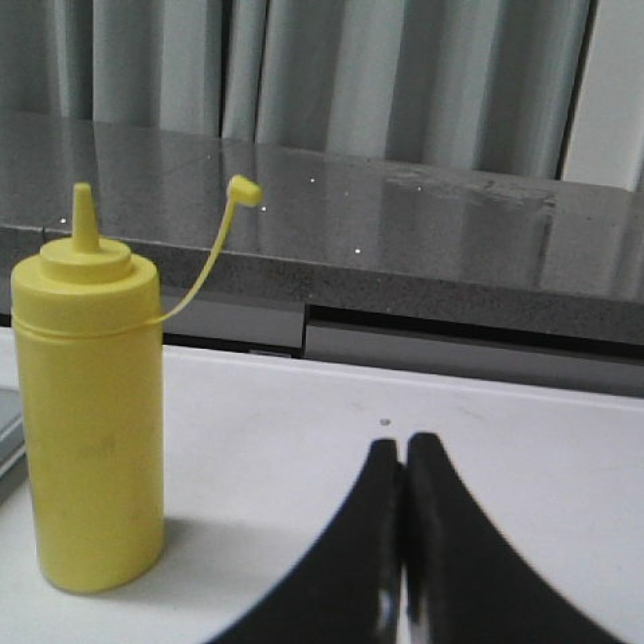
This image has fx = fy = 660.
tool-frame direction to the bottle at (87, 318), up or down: Down.
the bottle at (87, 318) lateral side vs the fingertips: Left.
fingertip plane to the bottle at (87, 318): 16.9 centimeters.
